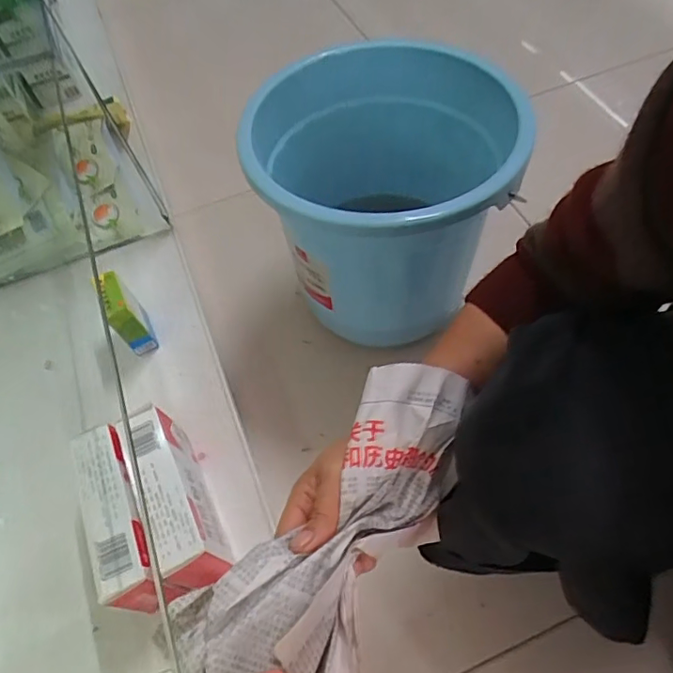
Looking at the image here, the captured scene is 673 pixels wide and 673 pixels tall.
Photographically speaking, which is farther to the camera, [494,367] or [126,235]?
[126,235]

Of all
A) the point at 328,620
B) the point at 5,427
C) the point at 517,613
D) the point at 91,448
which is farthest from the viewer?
the point at 5,427

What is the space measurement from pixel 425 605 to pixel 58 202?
711 mm

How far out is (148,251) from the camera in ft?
2.59

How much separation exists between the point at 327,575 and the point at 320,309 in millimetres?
455

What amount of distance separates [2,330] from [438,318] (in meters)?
0.60

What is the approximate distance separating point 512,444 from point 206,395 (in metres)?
0.42

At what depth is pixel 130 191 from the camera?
0.83 m

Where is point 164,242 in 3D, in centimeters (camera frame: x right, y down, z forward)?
(-26.0, -14.2, 80.3)

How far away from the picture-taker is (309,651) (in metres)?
0.31

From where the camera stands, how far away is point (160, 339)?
69.0cm

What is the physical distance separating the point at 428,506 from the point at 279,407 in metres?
0.38

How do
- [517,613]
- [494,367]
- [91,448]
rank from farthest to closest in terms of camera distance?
1. [517,613]
2. [91,448]
3. [494,367]

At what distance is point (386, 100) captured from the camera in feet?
2.40

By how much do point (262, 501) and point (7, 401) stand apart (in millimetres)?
354

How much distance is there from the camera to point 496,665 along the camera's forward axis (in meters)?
0.55

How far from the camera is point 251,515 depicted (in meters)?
0.58

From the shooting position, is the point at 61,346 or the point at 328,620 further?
the point at 61,346

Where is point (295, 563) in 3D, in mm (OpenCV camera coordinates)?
(-26, 142, 331)

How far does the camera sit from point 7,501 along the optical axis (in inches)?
23.83

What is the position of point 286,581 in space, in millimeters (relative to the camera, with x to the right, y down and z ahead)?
(-31, 149, 322)

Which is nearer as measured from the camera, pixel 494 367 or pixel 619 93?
pixel 494 367

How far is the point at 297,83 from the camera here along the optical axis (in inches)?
27.24
